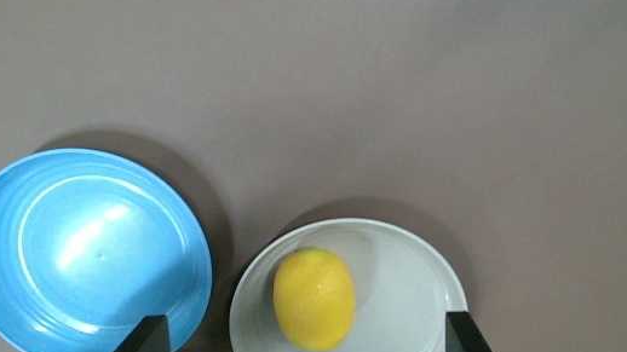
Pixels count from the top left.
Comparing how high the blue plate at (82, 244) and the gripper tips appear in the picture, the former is higher.
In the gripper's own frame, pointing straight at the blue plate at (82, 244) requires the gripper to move down.
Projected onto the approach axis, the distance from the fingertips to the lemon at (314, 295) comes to 17.0 cm.
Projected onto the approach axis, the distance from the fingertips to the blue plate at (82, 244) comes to 20.9 cm.
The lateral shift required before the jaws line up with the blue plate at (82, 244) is 19.4 cm to the left.
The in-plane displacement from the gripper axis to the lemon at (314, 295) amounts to 0.6 cm to the left and 6.7 cm down.
